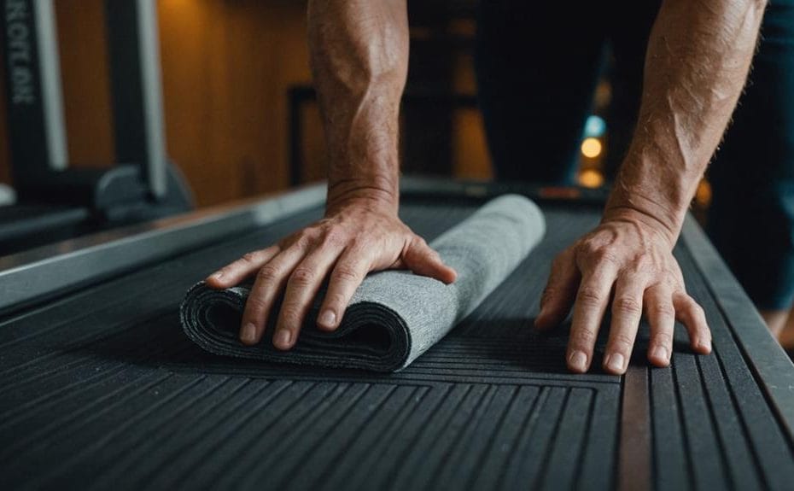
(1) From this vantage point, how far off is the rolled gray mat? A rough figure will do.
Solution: 1037 mm
